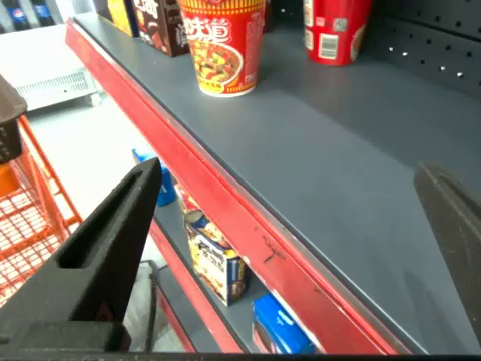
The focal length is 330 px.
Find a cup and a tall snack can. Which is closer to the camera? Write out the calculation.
Cup: at (336, 18), depth ~ 42.3 cm
Tall snack can: at (222, 21), depth ~ 33.6 cm
Compare the depths: 33.6 < 42.3
Closer to the camera: tall snack can
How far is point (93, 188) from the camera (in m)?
1.450
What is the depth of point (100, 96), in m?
1.907
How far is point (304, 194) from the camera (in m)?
0.279
